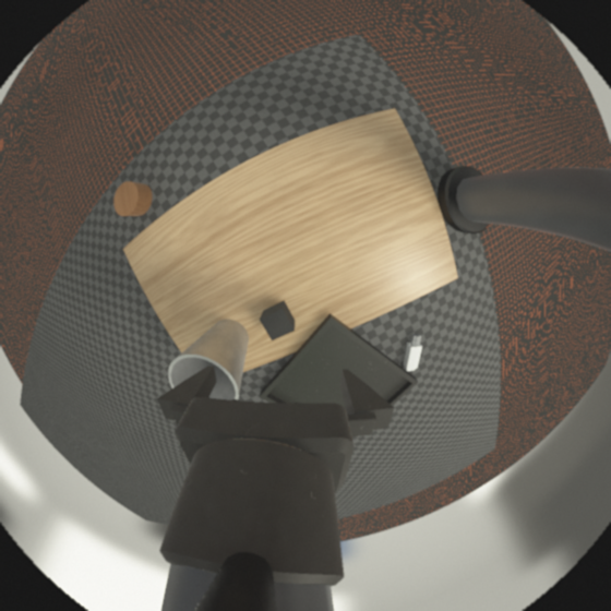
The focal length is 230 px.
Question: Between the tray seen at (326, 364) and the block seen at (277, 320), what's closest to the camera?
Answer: block

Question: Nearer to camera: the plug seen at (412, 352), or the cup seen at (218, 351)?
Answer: cup

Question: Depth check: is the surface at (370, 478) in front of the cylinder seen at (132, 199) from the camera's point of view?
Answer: No.

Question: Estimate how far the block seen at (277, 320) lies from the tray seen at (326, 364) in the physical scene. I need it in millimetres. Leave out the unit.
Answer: 103

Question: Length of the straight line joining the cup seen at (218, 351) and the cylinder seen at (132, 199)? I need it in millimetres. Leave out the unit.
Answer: 210

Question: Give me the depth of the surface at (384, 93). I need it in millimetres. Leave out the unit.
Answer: 191

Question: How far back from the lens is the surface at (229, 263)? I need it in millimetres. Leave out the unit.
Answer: 263

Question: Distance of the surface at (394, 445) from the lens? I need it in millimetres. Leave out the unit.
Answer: 389

